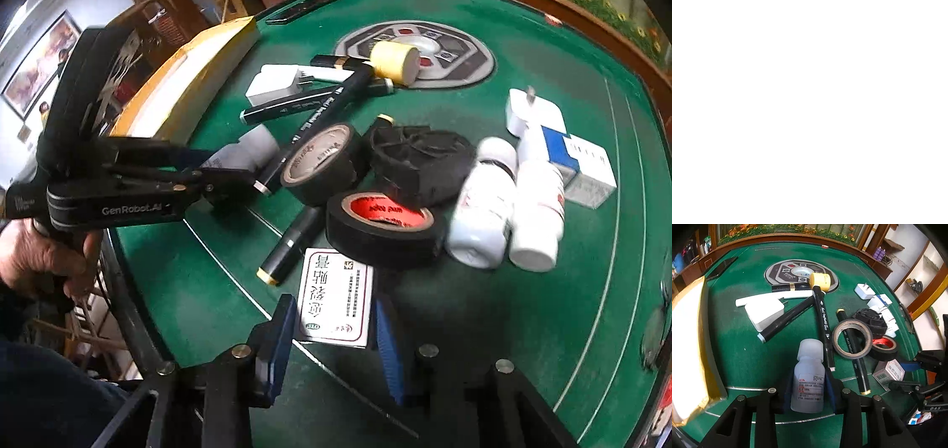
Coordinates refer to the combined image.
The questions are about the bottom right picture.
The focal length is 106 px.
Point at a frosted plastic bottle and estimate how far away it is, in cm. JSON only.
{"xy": [809, 377], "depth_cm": 9.5}
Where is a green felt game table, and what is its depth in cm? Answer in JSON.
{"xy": [744, 334], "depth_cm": 13.8}
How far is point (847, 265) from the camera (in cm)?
32.9
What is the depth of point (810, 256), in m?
0.301
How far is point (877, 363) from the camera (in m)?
0.160
